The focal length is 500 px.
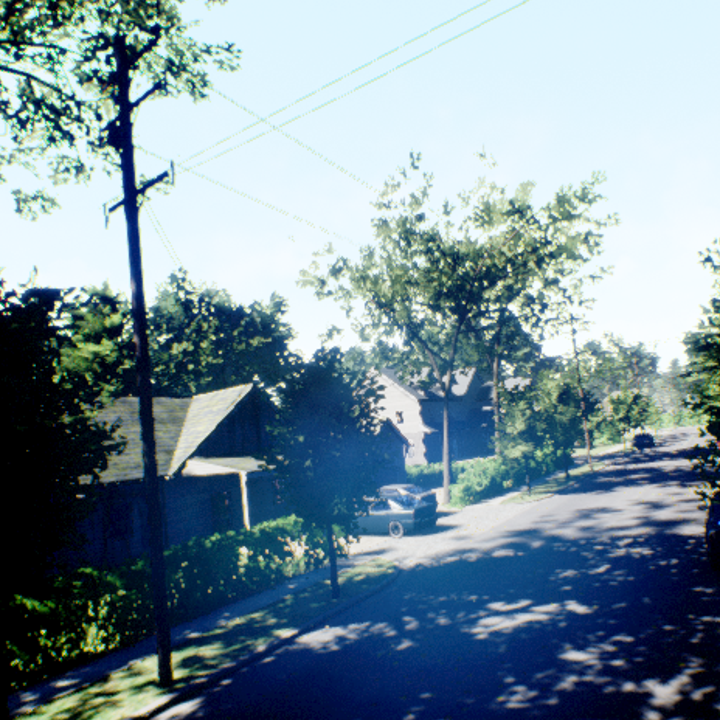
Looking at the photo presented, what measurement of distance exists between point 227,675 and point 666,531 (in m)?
14.0

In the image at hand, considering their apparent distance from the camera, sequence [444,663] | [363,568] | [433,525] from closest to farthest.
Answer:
[444,663]
[363,568]
[433,525]

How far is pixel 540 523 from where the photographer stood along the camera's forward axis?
734 inches

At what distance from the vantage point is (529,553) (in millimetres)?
14439

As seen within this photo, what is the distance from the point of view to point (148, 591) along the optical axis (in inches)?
437

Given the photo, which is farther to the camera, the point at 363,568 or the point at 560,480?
the point at 560,480

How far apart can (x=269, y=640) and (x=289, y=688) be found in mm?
2130

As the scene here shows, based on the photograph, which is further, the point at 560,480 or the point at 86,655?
the point at 560,480

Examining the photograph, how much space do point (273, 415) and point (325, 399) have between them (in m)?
17.1

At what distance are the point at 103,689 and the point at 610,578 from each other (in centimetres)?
1100

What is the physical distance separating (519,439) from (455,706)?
20.7 meters

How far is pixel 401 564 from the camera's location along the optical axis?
15069 mm

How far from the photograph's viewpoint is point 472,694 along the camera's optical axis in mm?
6897

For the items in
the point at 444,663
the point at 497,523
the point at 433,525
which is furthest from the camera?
the point at 433,525

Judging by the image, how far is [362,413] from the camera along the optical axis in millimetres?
12466

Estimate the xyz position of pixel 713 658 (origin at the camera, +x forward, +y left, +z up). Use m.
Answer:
(6.91, -5.49, -4.67)

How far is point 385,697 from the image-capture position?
23.6ft

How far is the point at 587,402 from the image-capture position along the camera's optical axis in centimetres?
3848

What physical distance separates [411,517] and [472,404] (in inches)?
1822

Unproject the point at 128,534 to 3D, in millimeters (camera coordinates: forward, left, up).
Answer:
(21760, 9997, -7736)

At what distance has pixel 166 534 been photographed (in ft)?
74.4

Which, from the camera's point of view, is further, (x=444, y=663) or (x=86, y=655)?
(x=86, y=655)

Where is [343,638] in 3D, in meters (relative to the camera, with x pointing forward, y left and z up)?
(9.76, 0.32, -5.78)
